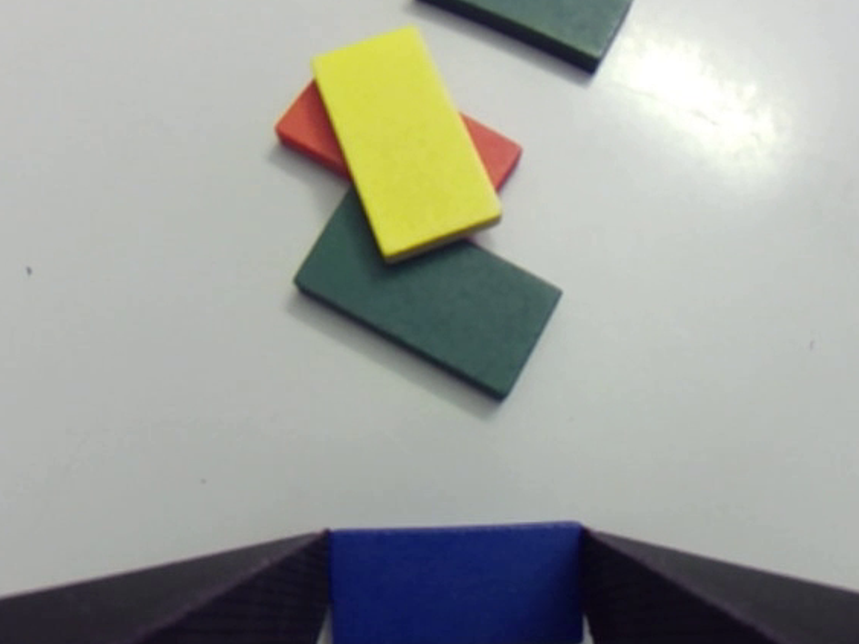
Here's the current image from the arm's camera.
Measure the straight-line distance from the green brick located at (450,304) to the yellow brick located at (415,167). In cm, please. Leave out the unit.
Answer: 2.4
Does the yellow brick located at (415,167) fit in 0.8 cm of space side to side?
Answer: No
